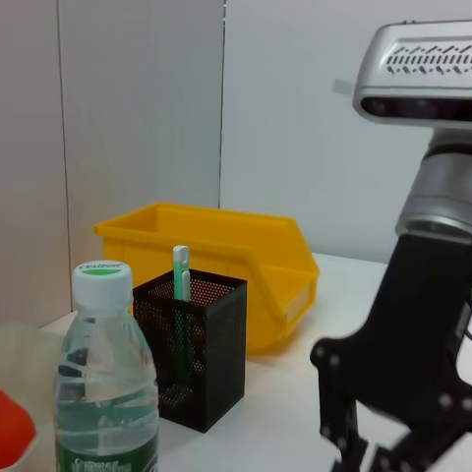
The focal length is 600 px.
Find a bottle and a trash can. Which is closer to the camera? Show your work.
Bottle: pixel (105, 394), depth ≈ 31.7 cm
Trash can: pixel (231, 251), depth ≈ 58.1 cm
Depths: 31.7 < 58.1
Answer: bottle
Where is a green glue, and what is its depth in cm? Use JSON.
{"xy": [180, 285], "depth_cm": 52.5}
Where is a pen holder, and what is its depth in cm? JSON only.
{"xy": [197, 355], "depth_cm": 47.2}
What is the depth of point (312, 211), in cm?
99.5
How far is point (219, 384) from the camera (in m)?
0.495
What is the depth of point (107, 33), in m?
0.715
